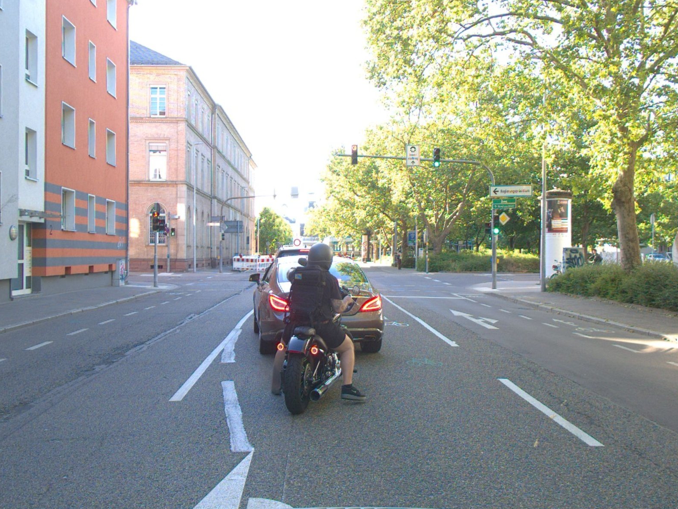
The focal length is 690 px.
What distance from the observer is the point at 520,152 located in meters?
56.1

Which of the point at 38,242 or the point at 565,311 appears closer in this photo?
the point at 565,311

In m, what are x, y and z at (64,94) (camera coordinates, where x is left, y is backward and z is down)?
(9.22, -23.12, -5.14)

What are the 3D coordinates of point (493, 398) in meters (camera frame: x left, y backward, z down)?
(-1.65, -7.48, 1.47)

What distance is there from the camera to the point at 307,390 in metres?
6.62

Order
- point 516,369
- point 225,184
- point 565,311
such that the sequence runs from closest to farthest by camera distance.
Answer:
1. point 516,369
2. point 565,311
3. point 225,184

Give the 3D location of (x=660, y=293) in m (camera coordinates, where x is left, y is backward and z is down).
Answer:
(-8.23, -17.95, 0.96)

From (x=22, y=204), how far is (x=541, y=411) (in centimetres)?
1752

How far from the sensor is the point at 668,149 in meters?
21.7

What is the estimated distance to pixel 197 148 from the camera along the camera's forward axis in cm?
5274

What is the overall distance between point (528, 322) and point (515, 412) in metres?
9.54

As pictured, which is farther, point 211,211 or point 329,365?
point 211,211

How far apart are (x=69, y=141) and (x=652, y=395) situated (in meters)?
21.6

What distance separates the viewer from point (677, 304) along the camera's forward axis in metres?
17.4

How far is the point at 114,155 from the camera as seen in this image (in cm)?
2925

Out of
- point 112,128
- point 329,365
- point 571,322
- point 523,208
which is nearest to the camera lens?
point 329,365

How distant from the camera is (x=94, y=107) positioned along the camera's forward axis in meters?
26.4

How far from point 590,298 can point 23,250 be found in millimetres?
17721

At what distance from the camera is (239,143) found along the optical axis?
78.7 m

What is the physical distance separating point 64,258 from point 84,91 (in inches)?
241

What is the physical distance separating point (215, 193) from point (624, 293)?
4482cm

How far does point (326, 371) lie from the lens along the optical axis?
6333mm

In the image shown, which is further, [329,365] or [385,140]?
[385,140]
